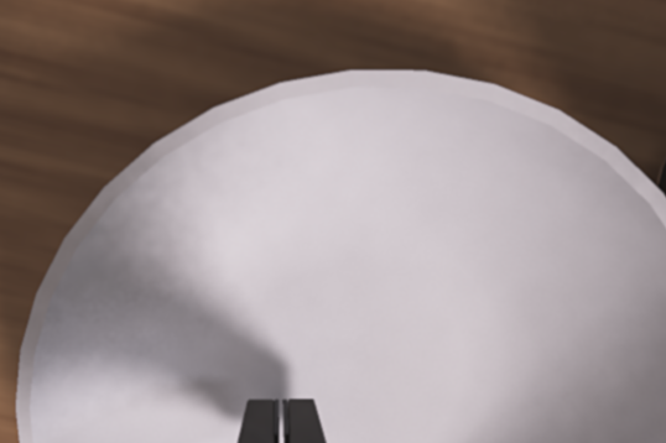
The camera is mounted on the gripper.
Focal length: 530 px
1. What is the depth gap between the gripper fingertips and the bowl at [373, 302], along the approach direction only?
0.4 inches
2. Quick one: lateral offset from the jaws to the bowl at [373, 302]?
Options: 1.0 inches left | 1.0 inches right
1.0 inches right
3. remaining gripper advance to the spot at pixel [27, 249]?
0.6 inches
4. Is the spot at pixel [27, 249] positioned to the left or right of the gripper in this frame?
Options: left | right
left
